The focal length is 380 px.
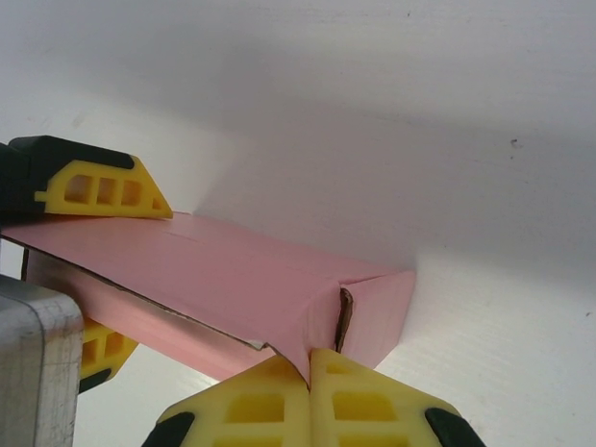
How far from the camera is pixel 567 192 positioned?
16.5 centimetres

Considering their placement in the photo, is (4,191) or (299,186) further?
(299,186)

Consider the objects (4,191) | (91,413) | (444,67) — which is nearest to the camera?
(4,191)

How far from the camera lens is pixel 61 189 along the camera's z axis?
0.14 m

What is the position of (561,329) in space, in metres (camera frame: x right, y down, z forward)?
(0.115, 0.046, 0.160)

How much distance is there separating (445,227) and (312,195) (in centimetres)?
7.5

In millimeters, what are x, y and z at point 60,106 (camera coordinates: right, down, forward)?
(-214, -105, 336)

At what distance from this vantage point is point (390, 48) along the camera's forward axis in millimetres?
209

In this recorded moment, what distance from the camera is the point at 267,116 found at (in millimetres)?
239

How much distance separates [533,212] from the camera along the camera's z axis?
0.559 ft

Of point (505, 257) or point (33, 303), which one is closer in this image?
point (33, 303)

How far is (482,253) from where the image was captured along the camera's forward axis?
0.582ft

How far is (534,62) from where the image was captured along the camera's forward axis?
177 mm

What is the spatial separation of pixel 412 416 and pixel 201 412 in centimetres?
3.6

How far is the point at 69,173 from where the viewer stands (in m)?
0.14

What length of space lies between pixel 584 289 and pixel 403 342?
8.3cm

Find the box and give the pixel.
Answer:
(223, 271)

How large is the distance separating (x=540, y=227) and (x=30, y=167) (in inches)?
8.25
